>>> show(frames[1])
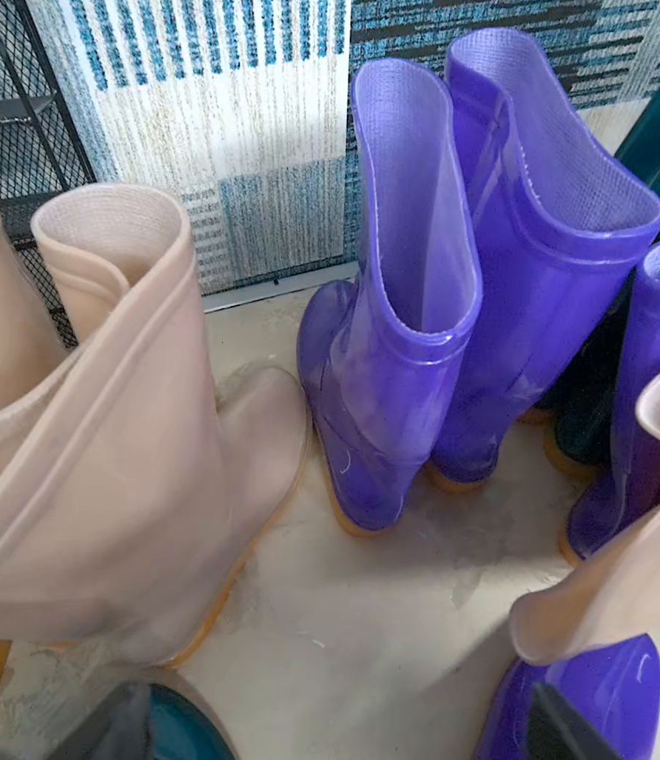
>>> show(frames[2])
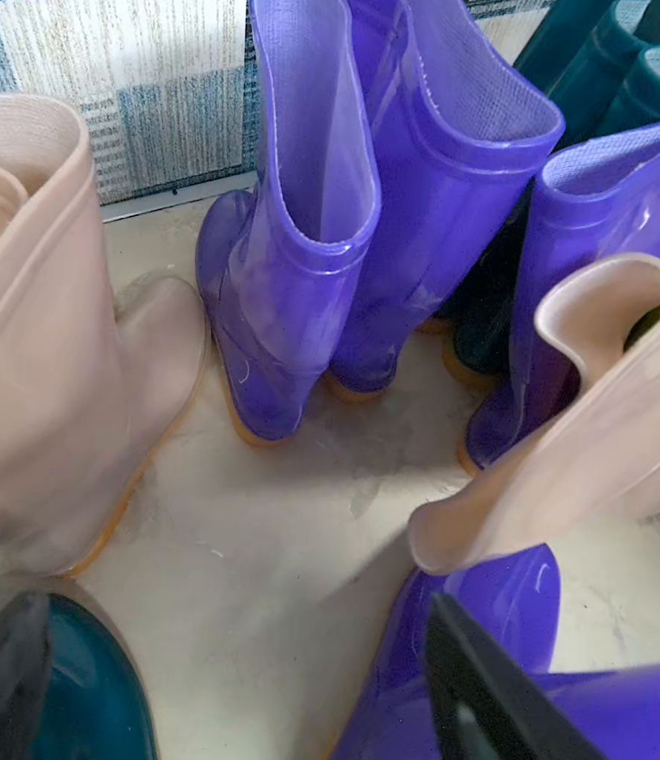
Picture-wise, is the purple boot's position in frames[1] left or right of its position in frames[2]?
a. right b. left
a
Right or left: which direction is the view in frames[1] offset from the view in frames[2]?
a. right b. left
b
